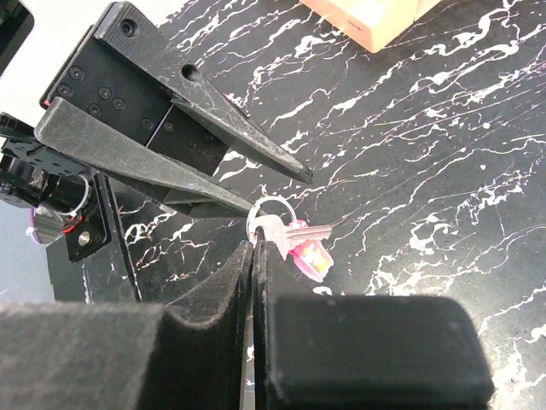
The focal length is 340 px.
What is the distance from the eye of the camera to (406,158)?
0.37 meters

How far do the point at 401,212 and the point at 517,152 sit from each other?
0.13 m

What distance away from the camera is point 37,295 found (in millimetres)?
481

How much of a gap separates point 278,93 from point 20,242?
0.47m

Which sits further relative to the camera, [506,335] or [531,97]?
[531,97]

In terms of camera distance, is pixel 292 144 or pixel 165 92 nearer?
pixel 165 92

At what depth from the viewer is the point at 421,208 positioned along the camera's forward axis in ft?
1.13

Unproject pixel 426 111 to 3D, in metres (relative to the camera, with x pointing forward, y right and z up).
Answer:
(0.379, 0.174, 0.110)

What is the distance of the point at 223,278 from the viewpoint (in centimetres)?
9.7

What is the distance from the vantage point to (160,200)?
207 millimetres

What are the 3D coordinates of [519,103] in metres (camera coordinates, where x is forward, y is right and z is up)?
(0.348, 0.258, 0.109)

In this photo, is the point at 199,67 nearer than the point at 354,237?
No

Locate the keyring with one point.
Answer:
(270, 215)

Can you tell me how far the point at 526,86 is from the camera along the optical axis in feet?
1.15

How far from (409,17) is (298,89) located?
0.16 m

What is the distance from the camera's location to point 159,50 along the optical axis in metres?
0.16

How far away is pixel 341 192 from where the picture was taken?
0.38 metres

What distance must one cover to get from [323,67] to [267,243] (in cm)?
37.9
